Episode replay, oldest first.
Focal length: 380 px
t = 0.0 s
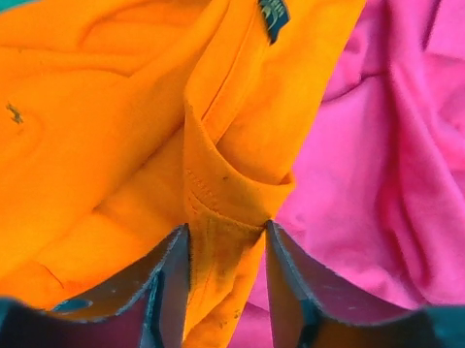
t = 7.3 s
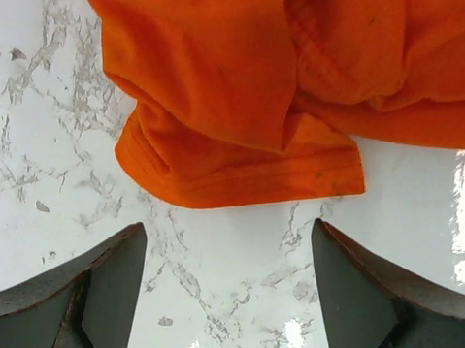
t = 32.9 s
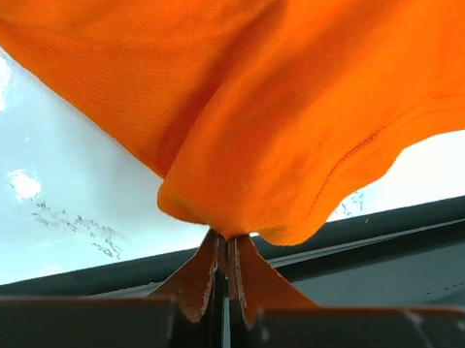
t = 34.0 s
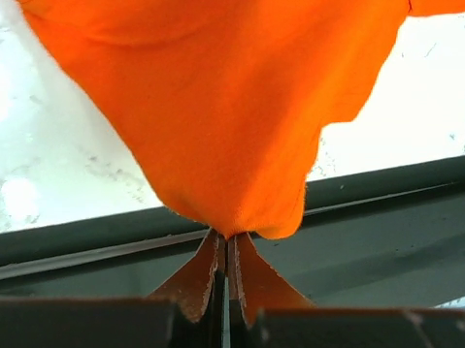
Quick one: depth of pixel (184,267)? about 9.8 centimeters
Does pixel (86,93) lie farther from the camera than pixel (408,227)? no
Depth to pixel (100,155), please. about 19.1 centimeters
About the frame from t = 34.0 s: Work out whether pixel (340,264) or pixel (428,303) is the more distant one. pixel (428,303)
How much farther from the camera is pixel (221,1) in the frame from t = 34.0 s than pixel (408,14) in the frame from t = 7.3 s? 4.0 centimeters
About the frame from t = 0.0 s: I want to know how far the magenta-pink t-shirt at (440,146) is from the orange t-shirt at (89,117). about 17.8 centimeters
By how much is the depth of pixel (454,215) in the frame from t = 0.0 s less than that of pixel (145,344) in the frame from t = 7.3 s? 5.2 centimeters
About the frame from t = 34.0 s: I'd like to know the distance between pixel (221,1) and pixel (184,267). about 11.8 centimeters
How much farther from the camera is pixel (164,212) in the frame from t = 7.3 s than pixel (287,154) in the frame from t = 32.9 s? 6.0 centimeters
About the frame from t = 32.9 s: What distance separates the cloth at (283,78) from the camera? about 14.1 centimeters
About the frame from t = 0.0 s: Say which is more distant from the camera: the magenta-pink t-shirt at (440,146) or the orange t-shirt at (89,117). the magenta-pink t-shirt
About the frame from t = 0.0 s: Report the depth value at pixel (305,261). about 10.2 centimeters
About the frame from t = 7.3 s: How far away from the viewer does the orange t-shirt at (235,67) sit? about 14.0 centimeters
